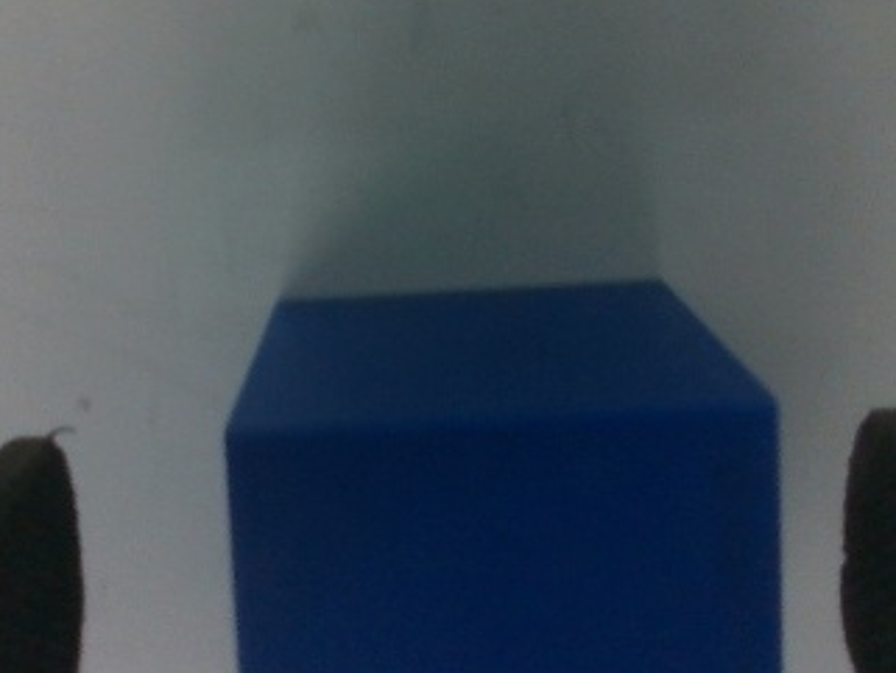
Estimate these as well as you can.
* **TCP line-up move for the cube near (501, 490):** 0.4 cm to the right, 0.5 cm up
